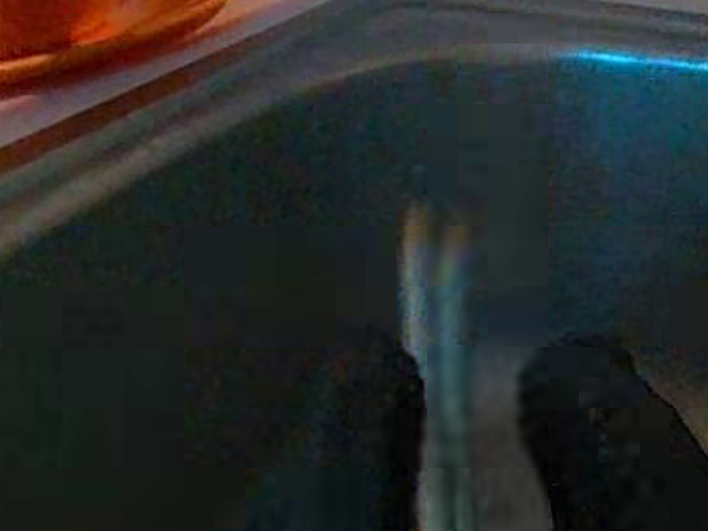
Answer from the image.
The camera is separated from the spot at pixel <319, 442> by 2.9 in.
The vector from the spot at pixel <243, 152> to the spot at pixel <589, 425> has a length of 7.4 in.
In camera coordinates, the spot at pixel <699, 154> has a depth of 10.5 in.
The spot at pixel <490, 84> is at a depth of 11.1 in.
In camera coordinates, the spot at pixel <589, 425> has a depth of 3.0 in.
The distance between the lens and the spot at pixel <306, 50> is 11.3 in.
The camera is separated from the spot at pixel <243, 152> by 9.7 in.
